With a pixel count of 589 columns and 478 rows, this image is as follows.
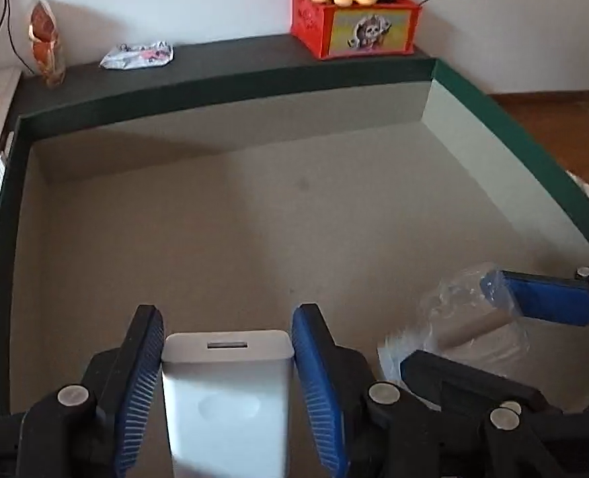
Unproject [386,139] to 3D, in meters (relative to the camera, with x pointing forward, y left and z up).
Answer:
(0.285, -0.067, 0.069)

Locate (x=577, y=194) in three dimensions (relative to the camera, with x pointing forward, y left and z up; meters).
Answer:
(0.187, -0.157, 0.020)

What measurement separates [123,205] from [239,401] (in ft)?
0.495

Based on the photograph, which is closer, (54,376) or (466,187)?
(54,376)

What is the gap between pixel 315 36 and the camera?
1034mm

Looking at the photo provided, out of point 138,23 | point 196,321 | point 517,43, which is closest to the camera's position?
point 196,321

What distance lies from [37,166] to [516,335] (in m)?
0.253

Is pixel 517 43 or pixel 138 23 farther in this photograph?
pixel 517 43

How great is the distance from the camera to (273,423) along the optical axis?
0.379 ft

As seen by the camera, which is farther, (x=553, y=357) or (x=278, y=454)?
(x=553, y=357)

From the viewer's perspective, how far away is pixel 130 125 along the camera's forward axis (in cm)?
21.8

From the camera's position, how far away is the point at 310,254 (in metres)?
0.214

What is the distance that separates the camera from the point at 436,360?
125 mm

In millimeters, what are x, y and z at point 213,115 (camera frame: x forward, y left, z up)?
(235, 47, 73)

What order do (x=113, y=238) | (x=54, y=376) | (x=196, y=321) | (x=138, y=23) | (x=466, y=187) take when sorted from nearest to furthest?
1. (x=54, y=376)
2. (x=196, y=321)
3. (x=113, y=238)
4. (x=466, y=187)
5. (x=138, y=23)

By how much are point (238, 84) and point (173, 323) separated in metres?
0.139

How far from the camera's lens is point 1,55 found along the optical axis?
83.2 centimetres

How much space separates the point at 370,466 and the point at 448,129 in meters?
0.260

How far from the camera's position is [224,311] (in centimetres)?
18.7

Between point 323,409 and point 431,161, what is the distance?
0.226 m

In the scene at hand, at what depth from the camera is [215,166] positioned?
249mm

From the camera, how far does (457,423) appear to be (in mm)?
80

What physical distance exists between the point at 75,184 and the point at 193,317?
4.63 inches
